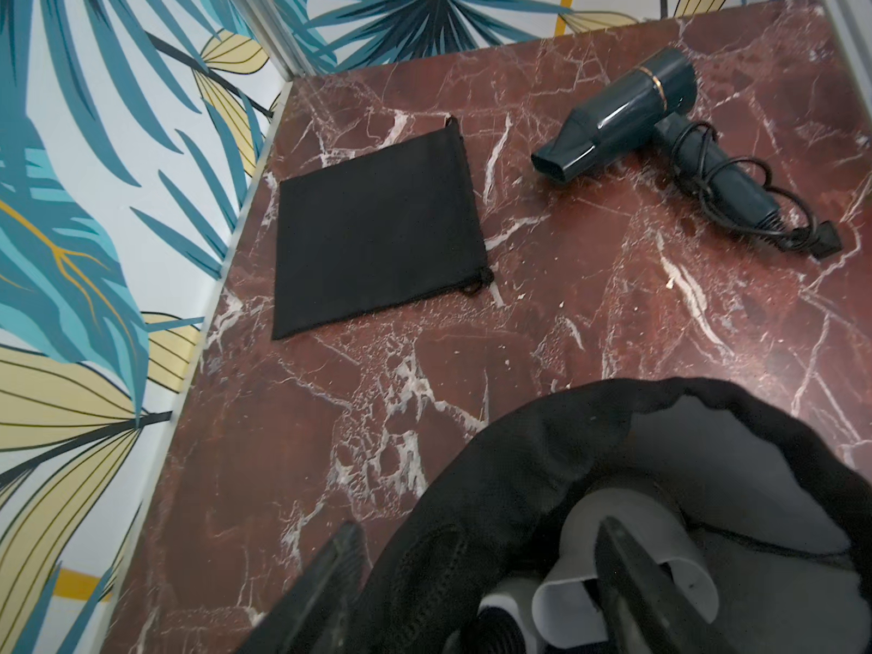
Which of the two gets the smaller horizontal pixel coordinate, the dark teal hair dryer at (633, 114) or the black pouch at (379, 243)?
the black pouch
Turn the picture a quarter turn counterclockwise: would the black pouch be below or above the dark teal hair dryer?
below
